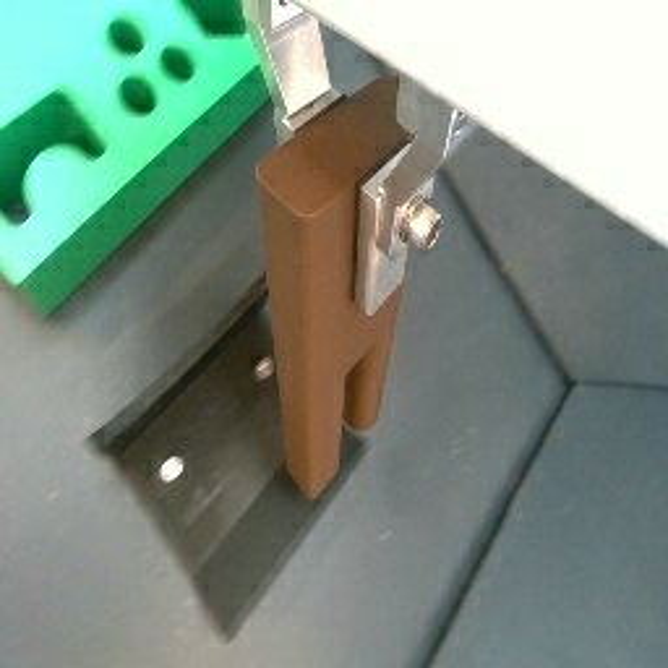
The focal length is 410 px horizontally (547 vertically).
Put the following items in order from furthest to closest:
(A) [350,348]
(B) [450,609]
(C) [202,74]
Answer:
(B) [450,609], (C) [202,74], (A) [350,348]

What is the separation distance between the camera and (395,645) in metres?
0.284

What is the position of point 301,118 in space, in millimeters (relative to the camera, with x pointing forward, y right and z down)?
(137, -8, -55)

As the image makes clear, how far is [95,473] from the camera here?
24.2 centimetres

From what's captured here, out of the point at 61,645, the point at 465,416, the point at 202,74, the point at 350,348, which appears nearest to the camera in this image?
the point at 350,348

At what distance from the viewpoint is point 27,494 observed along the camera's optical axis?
0.750 ft

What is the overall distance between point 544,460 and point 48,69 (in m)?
0.413

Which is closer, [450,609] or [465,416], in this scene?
[450,609]

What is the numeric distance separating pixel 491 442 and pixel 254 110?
28.6 cm

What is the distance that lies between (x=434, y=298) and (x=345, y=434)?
0.137 m

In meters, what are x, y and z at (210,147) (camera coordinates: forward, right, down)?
(0.299, -0.086, -0.103)

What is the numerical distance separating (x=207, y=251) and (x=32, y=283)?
0.108 metres

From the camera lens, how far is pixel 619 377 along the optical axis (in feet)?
1.209

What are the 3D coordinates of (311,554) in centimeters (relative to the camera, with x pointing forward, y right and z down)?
(27.7, -1.0, 11.3)

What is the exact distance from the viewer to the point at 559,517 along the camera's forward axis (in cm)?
31.7

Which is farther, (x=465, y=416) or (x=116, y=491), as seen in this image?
(x=465, y=416)

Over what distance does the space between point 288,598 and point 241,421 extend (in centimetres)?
9.3

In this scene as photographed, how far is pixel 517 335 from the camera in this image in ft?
1.254

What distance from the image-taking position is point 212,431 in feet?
0.865

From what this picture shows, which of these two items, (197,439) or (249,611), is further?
(197,439)

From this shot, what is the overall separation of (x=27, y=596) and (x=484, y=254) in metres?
0.391

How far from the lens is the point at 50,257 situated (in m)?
0.215

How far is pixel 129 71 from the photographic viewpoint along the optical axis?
0.247 metres
